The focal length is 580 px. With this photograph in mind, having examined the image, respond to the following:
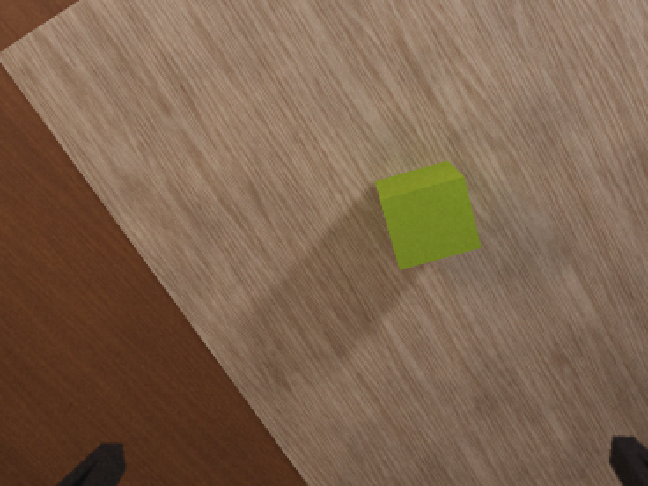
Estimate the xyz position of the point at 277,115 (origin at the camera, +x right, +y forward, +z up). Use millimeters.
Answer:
(-33, 415, 92)

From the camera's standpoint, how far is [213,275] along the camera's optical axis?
17.90 inches

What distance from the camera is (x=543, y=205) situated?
43.0 centimetres

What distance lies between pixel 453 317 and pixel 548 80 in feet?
0.64

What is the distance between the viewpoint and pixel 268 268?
1.482 ft

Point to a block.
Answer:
(428, 213)

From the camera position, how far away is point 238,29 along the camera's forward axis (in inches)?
15.66

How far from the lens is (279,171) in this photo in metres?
0.43

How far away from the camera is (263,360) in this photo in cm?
47.6

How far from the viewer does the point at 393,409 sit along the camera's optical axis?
48.7 cm

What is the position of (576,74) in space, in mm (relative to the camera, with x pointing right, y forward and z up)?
(181, 399, 120)

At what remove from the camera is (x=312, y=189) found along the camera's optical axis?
0.43m
